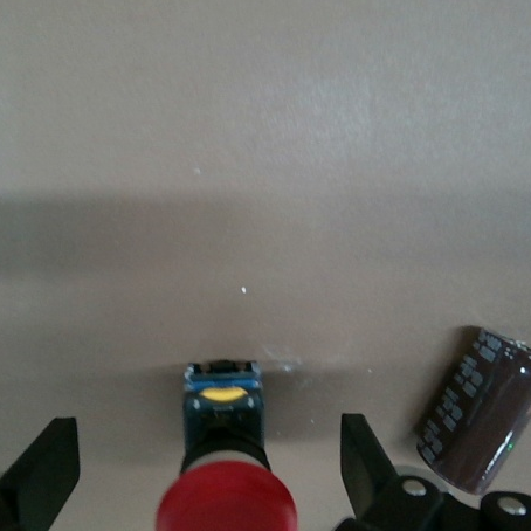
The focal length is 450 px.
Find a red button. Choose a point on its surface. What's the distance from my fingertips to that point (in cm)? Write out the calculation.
Where the fingertips would meet: at (211, 426), depth: about 16.4 cm
Red button: at (226, 503), depth: about 11.9 cm
Forward = object depth - fingertip depth = 11.9 - 16.4 = -4.5 cm
Right of the fingertips: about 0.7 cm
Down from the fingertips: about 0.3 cm
Total distance = sqrt(forward^2 + right^2 + down^2) = sqrt((-4.5)^2 + 0.7^2 + 0.3^2) = 4.6 cm
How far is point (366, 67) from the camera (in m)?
0.17
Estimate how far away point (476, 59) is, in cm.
17.6
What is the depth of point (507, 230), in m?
0.19
